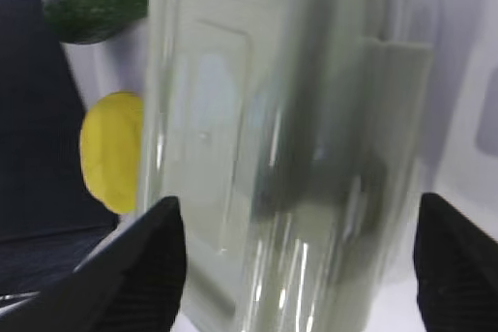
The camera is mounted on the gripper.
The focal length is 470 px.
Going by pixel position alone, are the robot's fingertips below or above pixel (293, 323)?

above

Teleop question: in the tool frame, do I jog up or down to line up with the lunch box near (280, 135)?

up

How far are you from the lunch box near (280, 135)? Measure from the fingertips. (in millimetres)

24 mm

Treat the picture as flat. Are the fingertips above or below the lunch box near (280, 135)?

below

